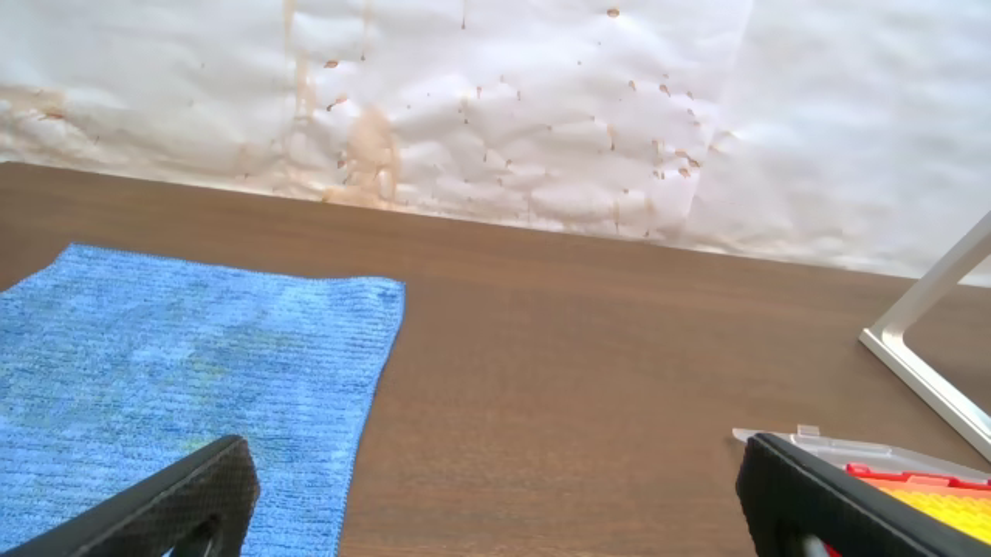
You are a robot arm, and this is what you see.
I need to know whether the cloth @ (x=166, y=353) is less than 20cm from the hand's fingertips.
no
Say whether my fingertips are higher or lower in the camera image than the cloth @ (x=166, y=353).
lower
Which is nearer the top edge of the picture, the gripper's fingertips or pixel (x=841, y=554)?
the gripper's fingertips
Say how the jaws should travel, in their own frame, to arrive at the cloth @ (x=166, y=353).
left by 23.4cm, down by 12.5cm, forward by 20.1cm
